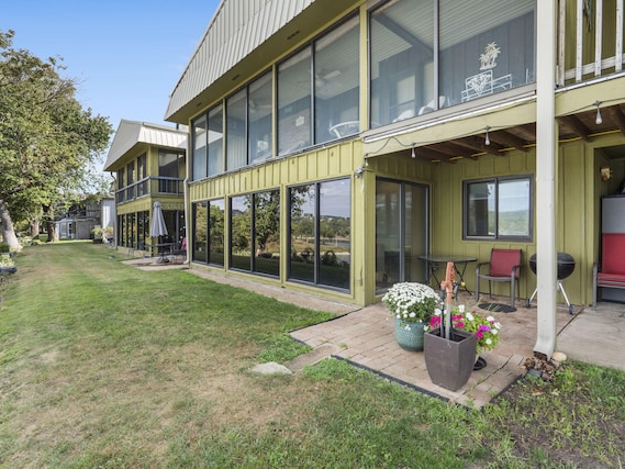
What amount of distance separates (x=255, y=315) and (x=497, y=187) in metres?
4.55

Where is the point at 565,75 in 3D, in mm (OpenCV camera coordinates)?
(2439, -1538, 3217)

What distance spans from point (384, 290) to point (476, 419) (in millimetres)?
3372

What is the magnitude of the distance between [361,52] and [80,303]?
632 centimetres

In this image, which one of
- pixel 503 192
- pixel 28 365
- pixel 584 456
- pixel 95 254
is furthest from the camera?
pixel 95 254

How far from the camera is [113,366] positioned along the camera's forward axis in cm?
319

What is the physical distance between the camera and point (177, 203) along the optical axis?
14461 millimetres

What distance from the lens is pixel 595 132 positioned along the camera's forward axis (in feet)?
14.7

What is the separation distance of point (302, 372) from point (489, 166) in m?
4.82

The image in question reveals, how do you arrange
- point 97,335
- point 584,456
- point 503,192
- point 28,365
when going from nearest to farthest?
point 584,456 < point 28,365 < point 97,335 < point 503,192

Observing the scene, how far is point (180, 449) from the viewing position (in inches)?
78.5

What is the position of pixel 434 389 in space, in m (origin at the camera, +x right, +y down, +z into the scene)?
(0.96, 1.22, 2.61)

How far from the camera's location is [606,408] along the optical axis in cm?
236

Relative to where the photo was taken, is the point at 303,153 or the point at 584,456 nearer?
the point at 584,456

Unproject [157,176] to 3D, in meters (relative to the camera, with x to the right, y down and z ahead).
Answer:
(-6.70, -2.52, 14.19)

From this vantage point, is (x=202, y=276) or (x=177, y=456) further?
(x=202, y=276)

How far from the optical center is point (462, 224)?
19.9 feet

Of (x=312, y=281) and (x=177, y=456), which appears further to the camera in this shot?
(x=312, y=281)

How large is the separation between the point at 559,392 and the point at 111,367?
3.91 metres

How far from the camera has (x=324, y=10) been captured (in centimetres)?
544

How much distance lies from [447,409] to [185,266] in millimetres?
9840

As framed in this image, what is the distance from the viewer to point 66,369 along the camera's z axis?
313 cm

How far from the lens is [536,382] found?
272 cm
